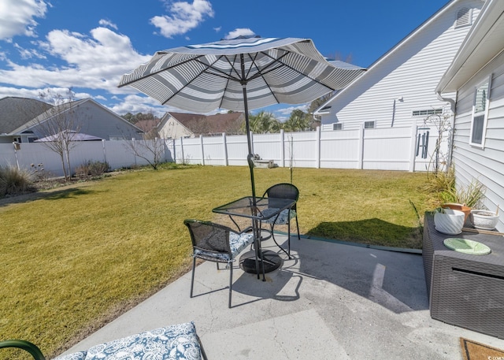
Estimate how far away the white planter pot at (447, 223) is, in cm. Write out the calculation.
Opposite edges: (433, 221), (464, 221)
True size ~ 29.9 cm
Apparent size = 464 - 433 = 31 px
Focal length ~ 240 px
Distance from the camera = focal length * true size / apparent size = 240 * 29.9 / 31 = 231.5 cm
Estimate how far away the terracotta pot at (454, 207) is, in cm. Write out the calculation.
Opposite edges: (441, 203), (467, 219)
True size ~ 34.9 cm
Apparent size = sqrt((467 - 441)**2 + (219 - 203)**2) = 31 px
Distance from the camera = focal length * true size / apparent size = 240 * 34.9 / 31 = 270.2 cm
